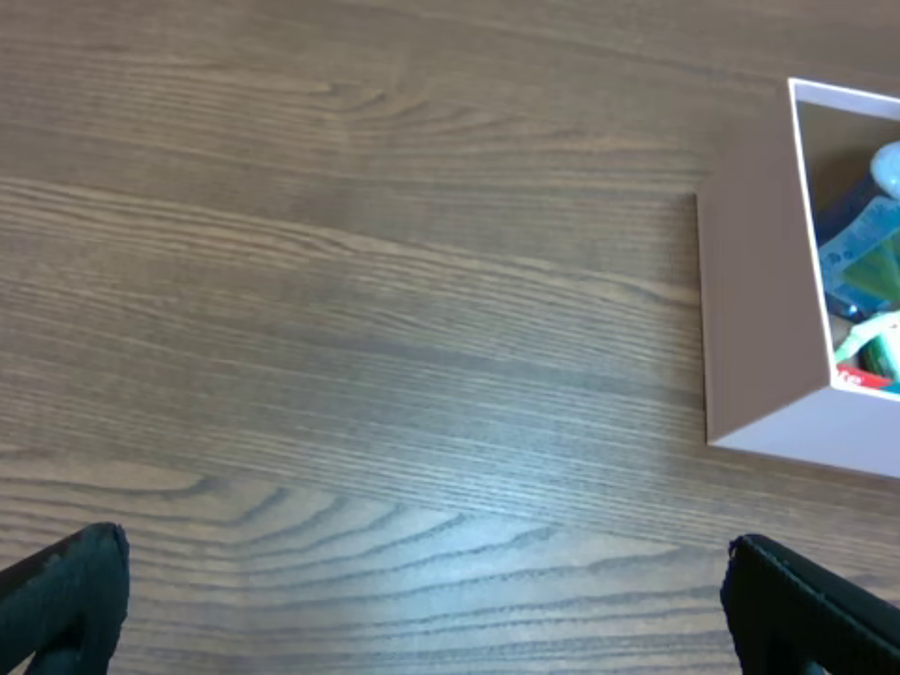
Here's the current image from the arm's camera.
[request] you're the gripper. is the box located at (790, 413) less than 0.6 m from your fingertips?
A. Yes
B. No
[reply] A. Yes
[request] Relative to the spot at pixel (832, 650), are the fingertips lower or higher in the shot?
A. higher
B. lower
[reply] A. higher
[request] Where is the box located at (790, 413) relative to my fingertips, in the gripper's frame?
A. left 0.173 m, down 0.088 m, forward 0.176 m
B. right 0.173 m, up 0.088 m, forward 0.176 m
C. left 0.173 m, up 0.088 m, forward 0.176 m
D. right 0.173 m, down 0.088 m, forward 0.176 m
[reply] D. right 0.173 m, down 0.088 m, forward 0.176 m
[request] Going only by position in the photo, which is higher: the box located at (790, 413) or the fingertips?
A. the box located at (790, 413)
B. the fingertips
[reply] A. the box located at (790, 413)
